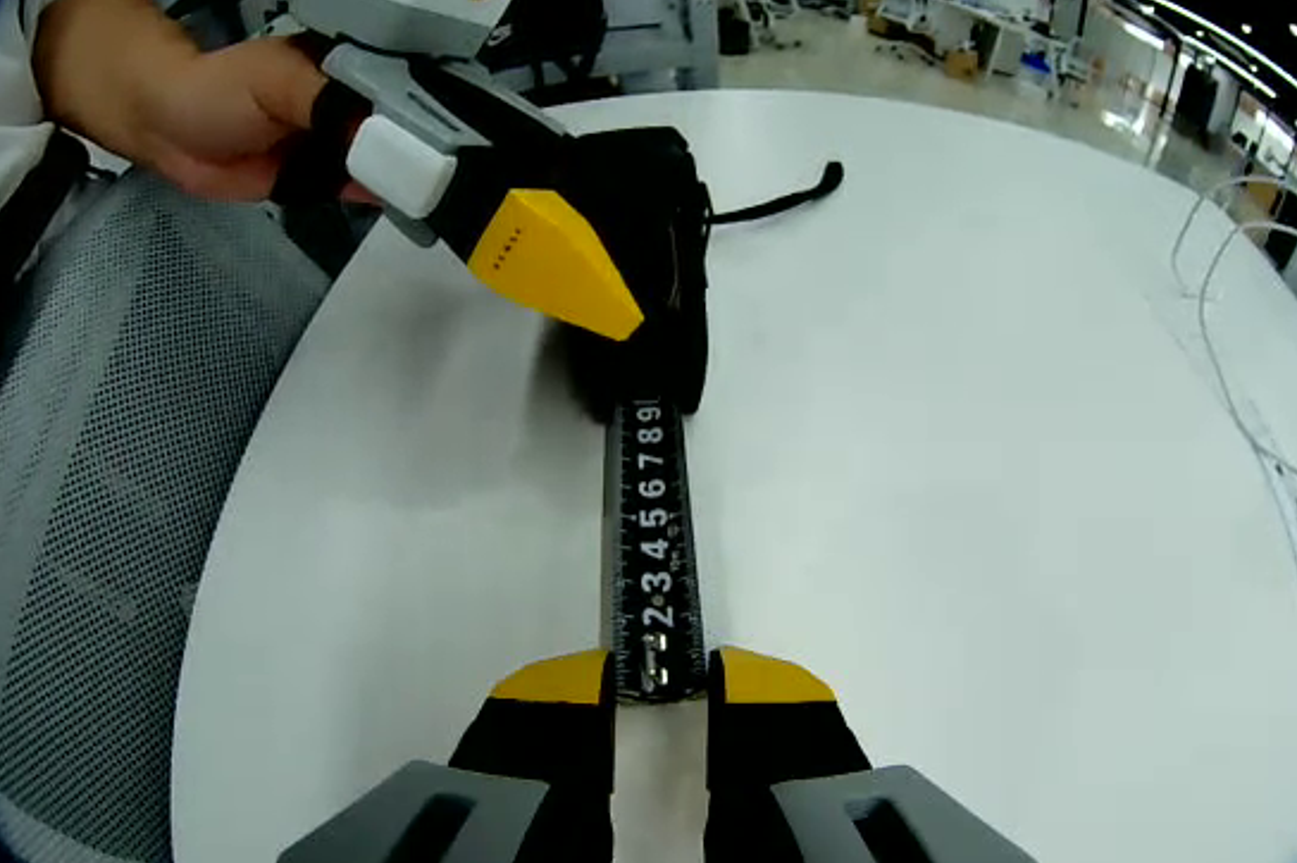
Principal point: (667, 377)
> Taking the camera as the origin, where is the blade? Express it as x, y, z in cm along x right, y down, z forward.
(-0.3, 4.0, 12.5)
